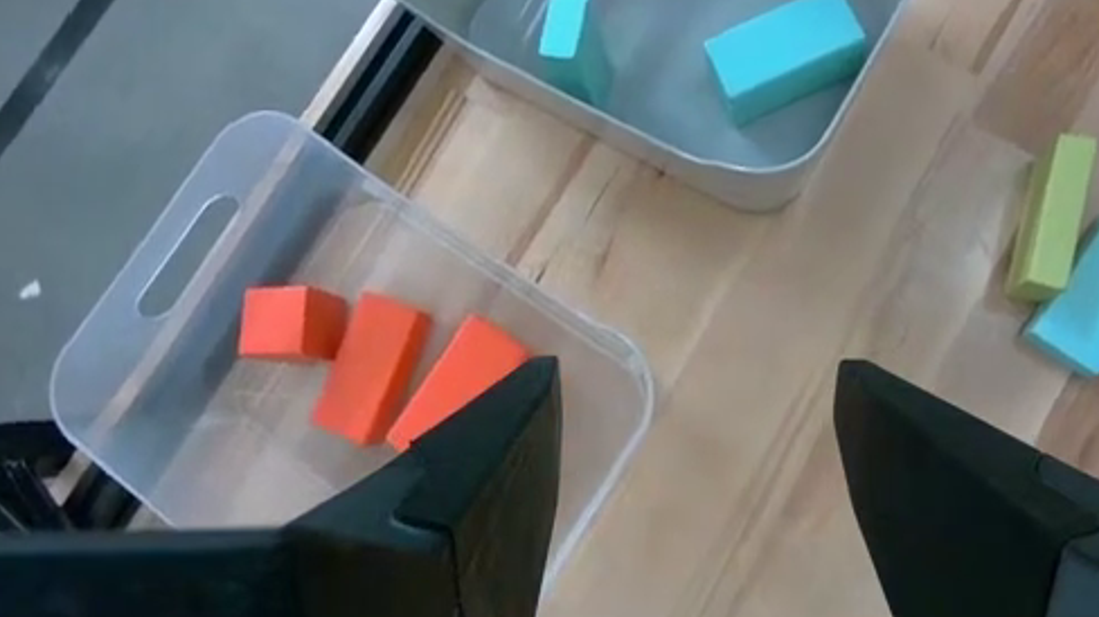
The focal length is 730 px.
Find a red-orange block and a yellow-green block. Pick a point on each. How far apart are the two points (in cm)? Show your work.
Red-orange block: at (293, 316), depth ≈ 30.7 cm
Yellow-green block: at (1048, 230), depth ≈ 27.7 cm
Difference across the image ≈ 30.4 cm
Depth difference = 30.7 - 27.7 = 3.0 cm
Distance = sqrt(difference across the image^2 + depth difference^2) = sqrt(30.4^2 + 3.0^2) = 30.5 cm
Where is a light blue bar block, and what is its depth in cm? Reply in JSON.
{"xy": [573, 50], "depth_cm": 28.5}
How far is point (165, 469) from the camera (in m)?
0.34
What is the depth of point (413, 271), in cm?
33.9
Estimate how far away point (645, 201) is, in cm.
33.0
